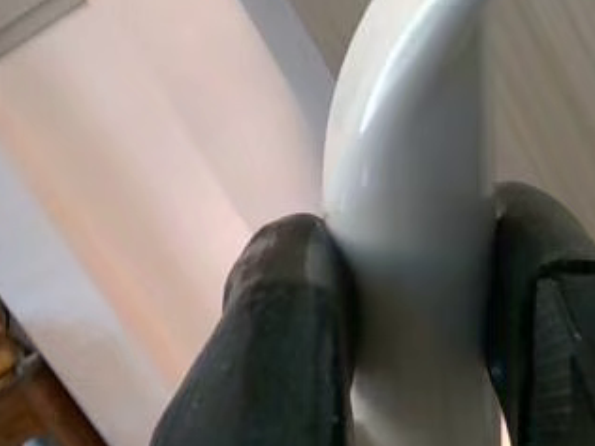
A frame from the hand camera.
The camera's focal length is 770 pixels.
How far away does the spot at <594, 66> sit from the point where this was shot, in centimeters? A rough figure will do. ~73 centimeters.
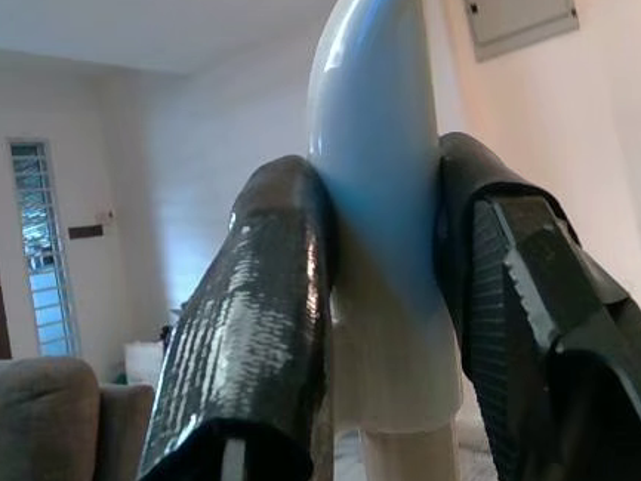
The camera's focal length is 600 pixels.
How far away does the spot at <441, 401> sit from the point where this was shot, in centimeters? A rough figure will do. ~10 centimeters.
